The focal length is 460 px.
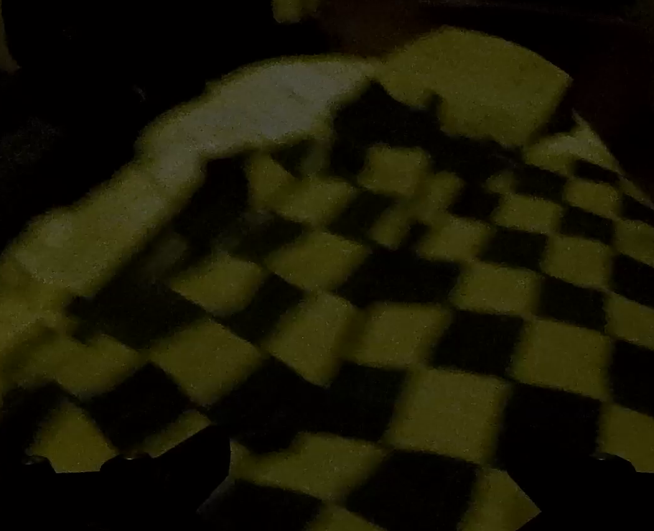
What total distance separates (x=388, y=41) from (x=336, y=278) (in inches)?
47.87

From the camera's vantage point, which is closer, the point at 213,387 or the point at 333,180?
the point at 213,387

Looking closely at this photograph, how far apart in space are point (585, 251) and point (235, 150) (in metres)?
0.317

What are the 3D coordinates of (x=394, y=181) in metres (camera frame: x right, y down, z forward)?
(0.052, -0.066, 0.356)

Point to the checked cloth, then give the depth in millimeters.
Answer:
(381, 281), 293 millimeters

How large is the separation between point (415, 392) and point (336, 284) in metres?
0.098

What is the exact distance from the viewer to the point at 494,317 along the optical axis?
0.252 metres

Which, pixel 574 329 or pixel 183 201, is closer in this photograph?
pixel 574 329

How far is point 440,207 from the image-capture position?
1.109 ft

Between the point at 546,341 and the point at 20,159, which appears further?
the point at 20,159

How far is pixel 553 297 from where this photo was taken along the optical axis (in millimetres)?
258

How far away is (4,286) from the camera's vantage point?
354 mm

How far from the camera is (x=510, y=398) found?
204 mm

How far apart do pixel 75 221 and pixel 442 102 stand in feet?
1.153

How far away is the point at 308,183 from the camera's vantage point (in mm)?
384

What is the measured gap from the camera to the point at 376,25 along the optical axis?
1268mm

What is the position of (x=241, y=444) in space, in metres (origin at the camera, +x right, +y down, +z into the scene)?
(-0.042, 0.085, 0.209)

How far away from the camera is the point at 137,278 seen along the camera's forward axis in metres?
0.321
